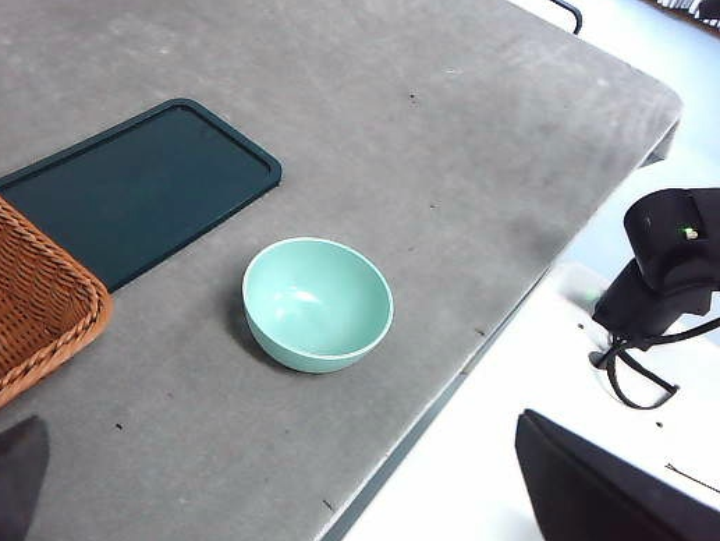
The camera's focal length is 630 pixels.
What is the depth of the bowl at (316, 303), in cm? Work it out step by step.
True span ≈ 11.5 cm
Edges: (317, 239), (317, 374)
Span in the image = 374 − 239 = 135 px
Depth = focal length × true span / span in the image = 630 × 11.5 / 135 = 53.7 cm
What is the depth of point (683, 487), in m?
0.49
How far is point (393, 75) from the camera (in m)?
0.82
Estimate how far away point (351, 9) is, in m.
0.91
